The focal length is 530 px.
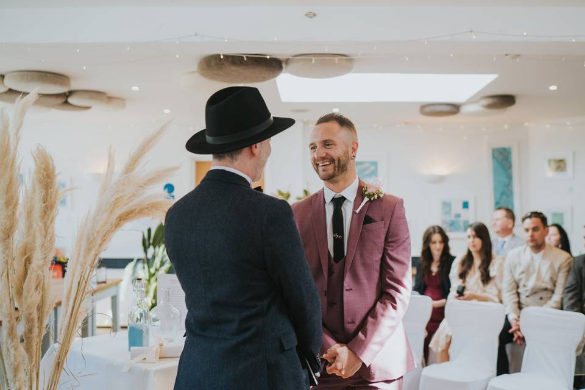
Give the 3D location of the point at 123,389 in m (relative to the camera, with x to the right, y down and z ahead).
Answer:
(-0.73, 0.84, 2.28)

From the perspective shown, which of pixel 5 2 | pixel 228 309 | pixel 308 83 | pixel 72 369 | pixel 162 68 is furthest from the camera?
pixel 308 83

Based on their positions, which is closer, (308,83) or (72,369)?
(72,369)

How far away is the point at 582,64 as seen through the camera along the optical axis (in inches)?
218

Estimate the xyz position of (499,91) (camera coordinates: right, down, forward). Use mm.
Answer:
(2636, -1320, 6746)

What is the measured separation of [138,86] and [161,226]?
172 cm

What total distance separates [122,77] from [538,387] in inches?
198

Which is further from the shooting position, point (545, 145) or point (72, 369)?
point (545, 145)

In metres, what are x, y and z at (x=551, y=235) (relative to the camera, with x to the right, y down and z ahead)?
(2.83, 0.44, 5.80)

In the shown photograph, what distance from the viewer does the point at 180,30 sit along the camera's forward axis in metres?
4.43

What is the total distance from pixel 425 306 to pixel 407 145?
5.49 meters

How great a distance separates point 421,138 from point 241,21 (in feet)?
17.8

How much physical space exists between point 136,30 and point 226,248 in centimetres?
362

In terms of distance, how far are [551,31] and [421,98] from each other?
2.91 metres

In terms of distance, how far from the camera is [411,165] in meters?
9.16

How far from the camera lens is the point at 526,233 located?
182 inches

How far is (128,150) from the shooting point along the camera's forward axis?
862cm

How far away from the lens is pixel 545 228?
457cm

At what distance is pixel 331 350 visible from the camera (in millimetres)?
1787

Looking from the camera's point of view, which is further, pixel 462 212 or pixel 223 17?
pixel 462 212

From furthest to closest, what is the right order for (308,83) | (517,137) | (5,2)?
1. (517,137)
2. (308,83)
3. (5,2)

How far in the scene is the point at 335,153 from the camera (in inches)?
76.0

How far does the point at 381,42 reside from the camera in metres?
4.43
